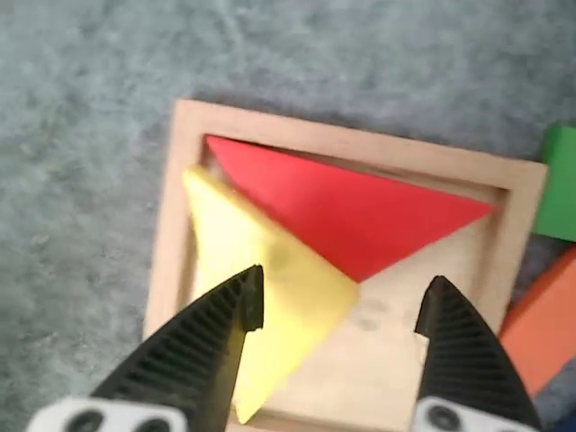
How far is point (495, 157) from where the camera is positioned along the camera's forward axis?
133mm

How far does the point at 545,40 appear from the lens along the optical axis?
134 millimetres

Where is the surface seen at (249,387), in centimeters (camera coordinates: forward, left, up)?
(14.9, 1.2, -6.4)

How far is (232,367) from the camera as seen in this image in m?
0.099

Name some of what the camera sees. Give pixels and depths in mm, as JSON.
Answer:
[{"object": "square wooden tray", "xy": [169, 226], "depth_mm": 143}, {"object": "large red triangle", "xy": [350, 216], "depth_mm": 137}, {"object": "large yellow triangle", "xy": [288, 279], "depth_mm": 138}]

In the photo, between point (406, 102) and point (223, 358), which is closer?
point (223, 358)

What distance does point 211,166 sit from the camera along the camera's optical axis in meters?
0.143

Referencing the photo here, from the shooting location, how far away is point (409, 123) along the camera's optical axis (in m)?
0.141

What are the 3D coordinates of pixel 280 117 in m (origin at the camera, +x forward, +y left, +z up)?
(0.135, 0.001, 0.031)

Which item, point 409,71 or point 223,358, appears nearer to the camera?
point 223,358

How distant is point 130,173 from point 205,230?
1.47 inches

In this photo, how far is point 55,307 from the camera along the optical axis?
16.3 centimetres

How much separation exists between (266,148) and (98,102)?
63 mm

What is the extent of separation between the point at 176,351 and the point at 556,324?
0.425 ft

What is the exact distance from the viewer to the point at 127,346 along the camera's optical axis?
164 millimetres

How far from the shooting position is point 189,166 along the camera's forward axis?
13.9 cm

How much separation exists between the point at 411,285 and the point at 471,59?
79 mm
